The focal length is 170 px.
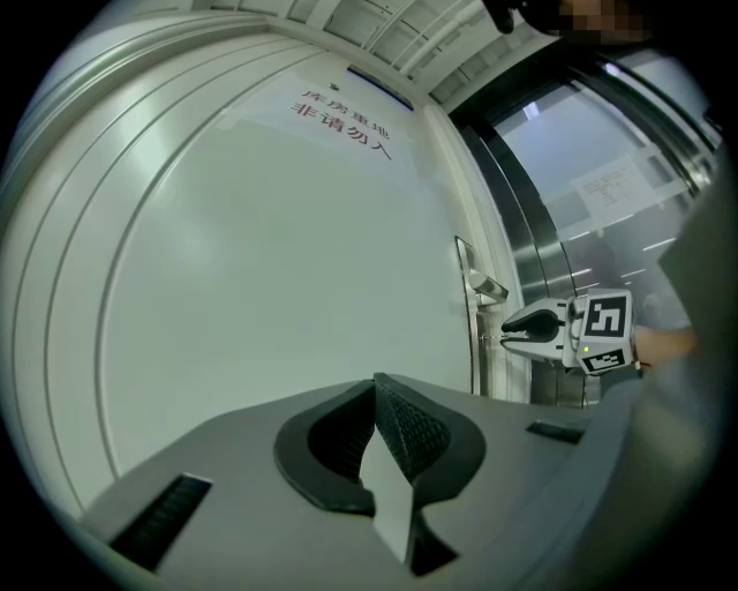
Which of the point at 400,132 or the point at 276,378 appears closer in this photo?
the point at 276,378

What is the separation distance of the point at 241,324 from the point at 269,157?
0.565ft

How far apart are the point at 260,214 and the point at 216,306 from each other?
85mm

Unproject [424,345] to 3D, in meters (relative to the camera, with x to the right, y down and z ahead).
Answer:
(0.066, 0.065, 0.203)

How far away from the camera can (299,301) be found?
5.29 inches

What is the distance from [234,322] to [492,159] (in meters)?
1.151

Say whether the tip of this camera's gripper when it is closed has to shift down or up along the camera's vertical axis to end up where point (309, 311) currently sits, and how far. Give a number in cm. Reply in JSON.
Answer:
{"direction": "up", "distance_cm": 3.8}

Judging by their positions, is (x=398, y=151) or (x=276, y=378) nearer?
(x=276, y=378)

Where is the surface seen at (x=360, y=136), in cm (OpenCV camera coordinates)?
(-1.9, -26.7, 23.7)

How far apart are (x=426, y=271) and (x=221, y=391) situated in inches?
9.99

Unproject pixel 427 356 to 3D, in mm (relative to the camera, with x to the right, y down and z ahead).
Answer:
(69, 78, 202)

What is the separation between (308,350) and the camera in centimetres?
13.0

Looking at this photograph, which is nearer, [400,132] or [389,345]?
[389,345]

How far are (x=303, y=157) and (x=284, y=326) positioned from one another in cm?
19.0

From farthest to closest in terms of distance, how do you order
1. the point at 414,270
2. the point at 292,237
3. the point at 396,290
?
the point at 414,270, the point at 396,290, the point at 292,237

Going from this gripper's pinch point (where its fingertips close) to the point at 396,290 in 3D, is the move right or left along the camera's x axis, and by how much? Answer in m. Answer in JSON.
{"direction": "right", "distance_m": 0.020}

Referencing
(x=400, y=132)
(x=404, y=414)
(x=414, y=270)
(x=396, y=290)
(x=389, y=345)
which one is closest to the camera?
(x=404, y=414)

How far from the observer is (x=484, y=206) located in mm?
395

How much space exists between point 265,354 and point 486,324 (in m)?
0.345

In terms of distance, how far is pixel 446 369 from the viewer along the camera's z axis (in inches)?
8.57

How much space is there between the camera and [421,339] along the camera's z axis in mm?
202

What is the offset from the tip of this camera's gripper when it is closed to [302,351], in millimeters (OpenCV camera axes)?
(-62, -7, 17)

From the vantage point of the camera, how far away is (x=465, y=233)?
35.6cm

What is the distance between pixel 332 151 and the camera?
0.193 metres

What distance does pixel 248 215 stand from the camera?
0.404ft

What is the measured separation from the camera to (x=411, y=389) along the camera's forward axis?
0.086m

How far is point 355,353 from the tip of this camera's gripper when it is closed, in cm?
4.7
